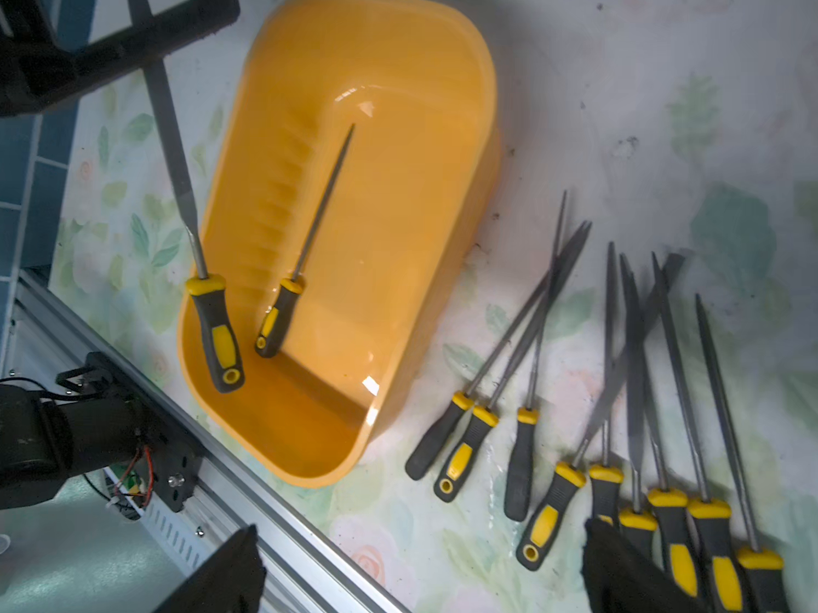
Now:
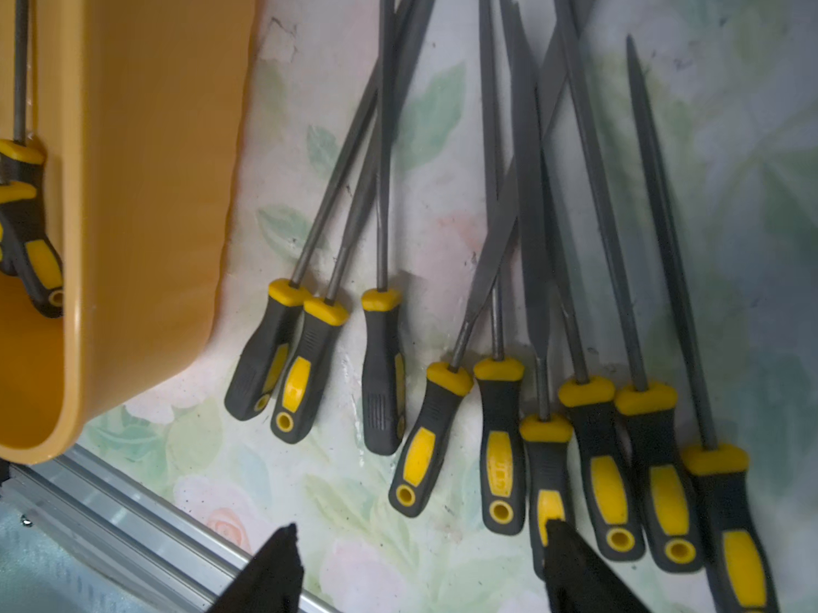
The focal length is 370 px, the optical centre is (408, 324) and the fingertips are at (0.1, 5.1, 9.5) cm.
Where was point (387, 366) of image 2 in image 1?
[528, 458]
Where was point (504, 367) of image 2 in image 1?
[609, 472]
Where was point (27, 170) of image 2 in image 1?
[292, 296]
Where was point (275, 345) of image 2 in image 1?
[449, 432]
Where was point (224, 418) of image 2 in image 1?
[388, 476]
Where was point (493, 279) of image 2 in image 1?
[606, 413]
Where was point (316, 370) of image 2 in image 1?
[474, 453]
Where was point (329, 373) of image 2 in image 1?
[477, 456]
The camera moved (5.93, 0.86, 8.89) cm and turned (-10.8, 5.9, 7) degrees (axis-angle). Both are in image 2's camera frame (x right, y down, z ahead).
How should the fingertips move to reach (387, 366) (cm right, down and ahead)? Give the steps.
In image 1: (528, 458)
Lens distortion: small
Corrected for the turn = (528, 458) rotated by (10.8, -5.9, -7) degrees = (493, 369)
Disparity in x = 493 - 387 = 106 px
Pixels from centre = 493 - 408 = 85 px
Depth = (focal length * move right - pixels from centre * move ahead) / disparity = (370 * 5.93 - 85 * 8.89) / 106 = (2194.1 - 755.65) / 106 = 1438.45 / 106 = 13.6 cm
Right of the camera = (x - centre x) * depth / focal length = (387 - 408) * 13.6 / 370 = -0.8 cm
Down from the camera = (y - centre y) * depth / focal length = (366 - 324) * 13.6 / 370 = 1.5 cm
From the fingertips = (right, down, depth) - fingertips = (-0.8, 1.5, 13.6) - (0.1, 5.1, 9.5) = (-0.9, -3.6, 4.1) cm
If I closed now, would that point be between the fingertips? no
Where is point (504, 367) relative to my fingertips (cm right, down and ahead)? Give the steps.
In image 1: (609, 472)
Lens distortion: small
Corrected for the turn = (609, 472) rotated by (10.8, -5.9, -7) degrees = (565, 371)
Disparity in x = 565 - 504 = 61 px
Pixels from centre = 565 - 408 = 157 px
Depth = (focal length * move right - pixels from centre * move ahead) / disparity = (370 * 5.93 - 157 * 8.89) / 61 = (2194.1 - 1395.73) / 61 = 798.37 / 61 = 13.1 cm
Right of the camera = (x - centre x) * depth / focal length = (504 - 408) * 13.1 / 370 = 3.4 cm
Down from the camera = (y - centre y) * depth / focal length = (367 - 324) * 13.1 / 370 = 1.5 cm
From the fingertips = (right, down, depth) - fingertips = (3.4, 1.5, 13.1) - (0.1, 5.1, 9.5) = (3.3, -3.6, 3.6) cm
If I closed now, would that point be between the fingertips? no
